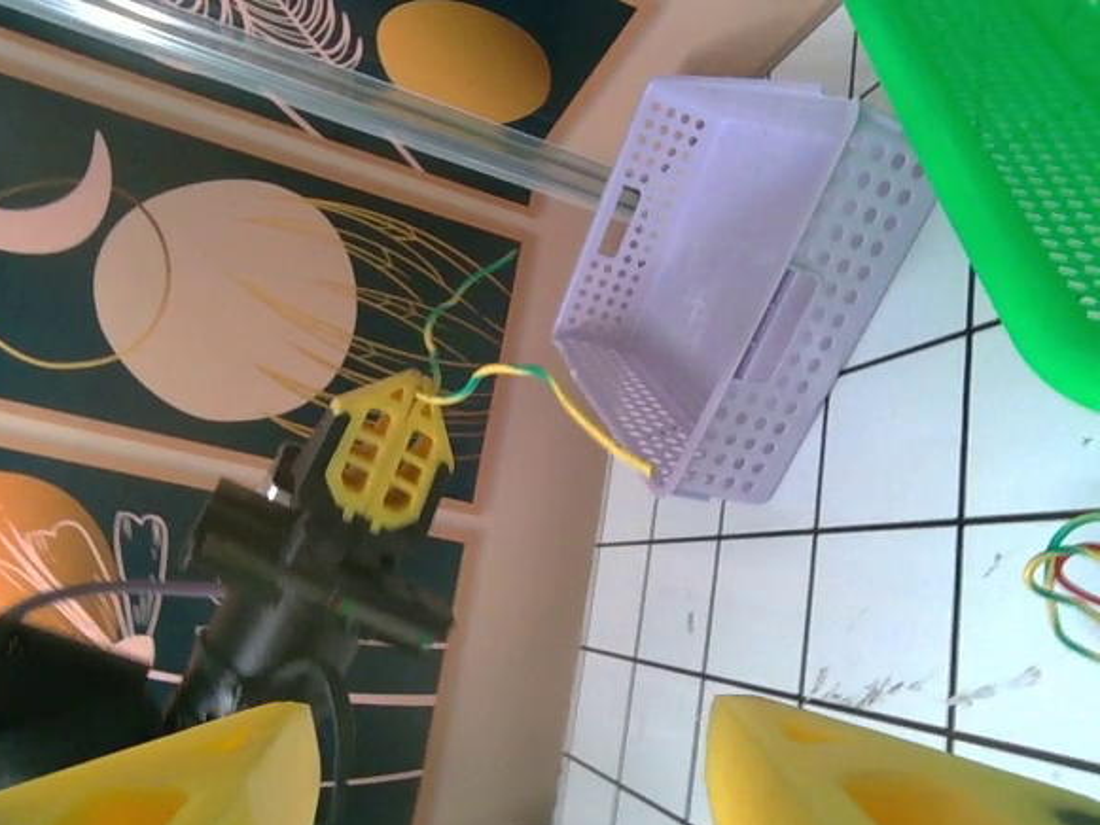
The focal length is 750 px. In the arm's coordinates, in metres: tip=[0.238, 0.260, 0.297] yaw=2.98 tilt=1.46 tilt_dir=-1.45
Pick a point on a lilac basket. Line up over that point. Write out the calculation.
Lilac basket: at (733, 362)
Going straight down, the gripper lands: right of the image
Error right in the image ≈ -0.111 m
Error up in the image ≈ 0.307 m
Image right, in the arm's axes = (cos(yaw), sin(yaw)) = (cos(2.98), sin(2.98)) = (-0.987, 0.161)
Image up, in the arm's axes = (-sin(yaw), cos(yaw)) = (-0.161, -0.987)
Move = error right × image right + error up × image up = -0.111 × (-0.987, 0.161) + 0.307 × (-0.161, -0.987) = (0.060, -0.321) m
New position = tip + move = (0.238, 0.260) + (0.060, -0.321) = (0.298, -0.061) m
Distance to move = √(0.060² + (-0.321)²) = 0.327 m
Lined up before moving (within 0.02 m)? 0.327 ≥ 0.02, so no
